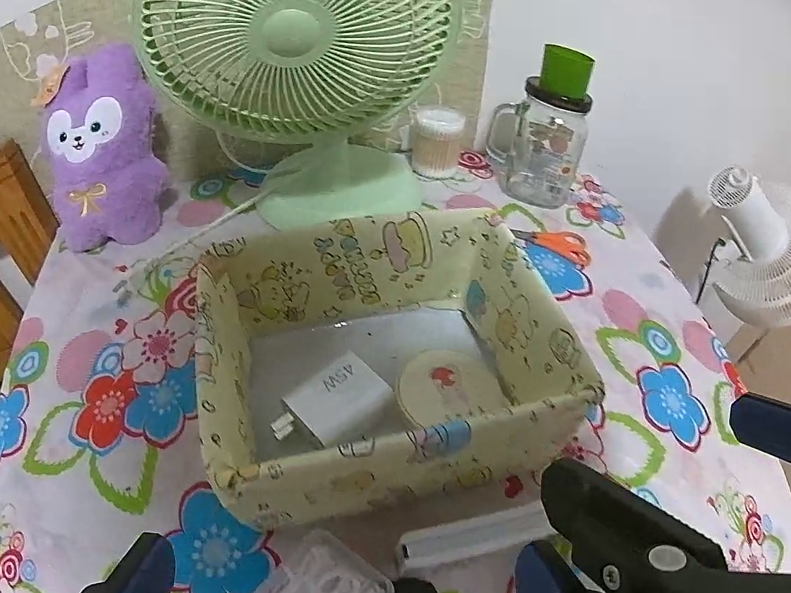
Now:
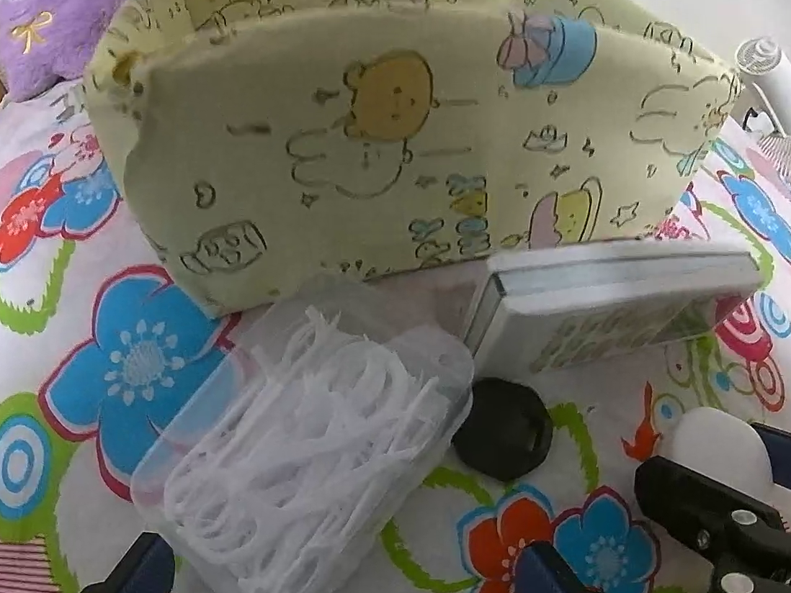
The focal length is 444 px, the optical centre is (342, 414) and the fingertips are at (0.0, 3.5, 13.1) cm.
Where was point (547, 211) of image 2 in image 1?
[453, 482]
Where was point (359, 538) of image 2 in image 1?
out of view
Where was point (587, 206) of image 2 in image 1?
[482, 474]
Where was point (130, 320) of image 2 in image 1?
[205, 522]
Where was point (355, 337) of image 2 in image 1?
[335, 562]
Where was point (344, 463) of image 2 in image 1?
out of view
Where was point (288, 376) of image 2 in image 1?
[301, 581]
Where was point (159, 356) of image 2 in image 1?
[226, 549]
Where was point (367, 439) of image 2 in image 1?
out of view
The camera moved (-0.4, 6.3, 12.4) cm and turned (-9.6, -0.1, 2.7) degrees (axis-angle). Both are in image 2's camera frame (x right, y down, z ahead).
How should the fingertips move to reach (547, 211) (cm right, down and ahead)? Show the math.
Match in image 1: (453, 482)
Lens distortion: too large to triangulate
Estimated depth ≈ 12.6 cm
Right of the camera ≈ 6.9 cm
Down from the camera ≈ -6.8 cm
From the fingertips = (right, down, depth) - fingertips = (6.9, -6.8, 12.6) - (0.0, 3.5, 13.1) = (6.9, -10.3, -0.5) cm
Is that point where the fingertips would close? no
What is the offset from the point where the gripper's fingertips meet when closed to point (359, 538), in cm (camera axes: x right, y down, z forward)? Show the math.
Match in image 1: out of view, so can't triangulate
Estimated depth ≈ 11.1 cm
Right of the camera = (x - centre x) · depth / focal length = (359 - 342) · 11.1 / 444 = 0.4 cm
Down from the camera = (y - centre y) · depth / focal length = (538 - 414) · 11.1 / 444 = 3.1 cm
From the fingertips = (right, down, depth) - fingertips = (0.4, 3.1, 11.1) - (0.0, 3.5, 13.1) = (0.4, -0.4, -2.0) cm
Is that point where the fingertips would close? yes
